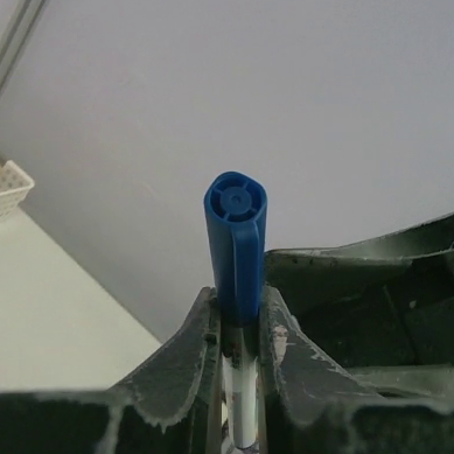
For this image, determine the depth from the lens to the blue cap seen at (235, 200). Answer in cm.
10 centimetres
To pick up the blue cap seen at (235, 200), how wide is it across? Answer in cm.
1 centimetre
